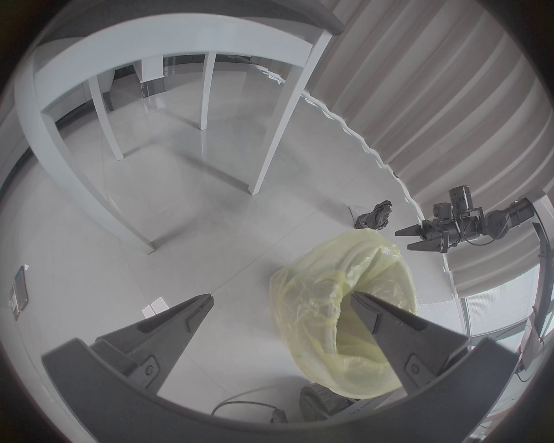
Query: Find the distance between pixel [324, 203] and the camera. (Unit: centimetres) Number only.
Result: 56.2
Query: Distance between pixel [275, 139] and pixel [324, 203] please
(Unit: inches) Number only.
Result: 13.5
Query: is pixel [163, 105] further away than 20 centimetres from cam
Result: yes
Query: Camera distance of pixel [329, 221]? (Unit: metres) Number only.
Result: 0.532
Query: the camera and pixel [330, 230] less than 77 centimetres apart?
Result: yes
